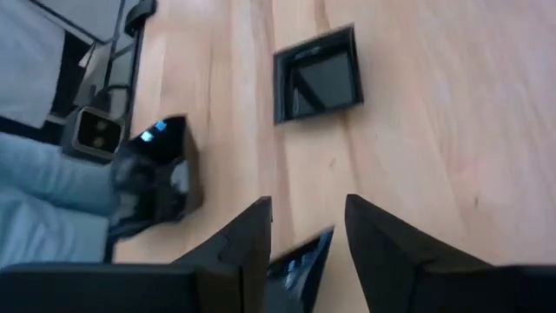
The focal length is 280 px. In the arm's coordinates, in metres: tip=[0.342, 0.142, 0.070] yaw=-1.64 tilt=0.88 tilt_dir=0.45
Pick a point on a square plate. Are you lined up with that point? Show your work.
Square plate: at (319, 76)
Going straight down, the gripper lands at: (357, 226)
Error right in the image ≈ -0.014 m
Error up in the image ≈ 0.105 m
Image right, in the arm's axes = (cos(yaw), sin(yaw)) = (cos(-1.64), sin(-1.64)) = (-0.069, -0.998)
Image up, in the arm's axes = (-sin(yaw), cos(yaw)) = (0.998, -0.069)
Move = error right * image right + error up * image up = -0.014 * (-0.069, -0.998) + 0.105 * (0.998, -0.069) = (0.106, 0.007) m
Target = tip + move = (0.342, 0.142) + (0.106, 0.007) = (0.448, 0.149) m
Distance to move = sqrt(0.106^2 + 0.007^2) = 0.106 m
Lined up (within 0.02 m)? 0.106 >= 0.02, so no
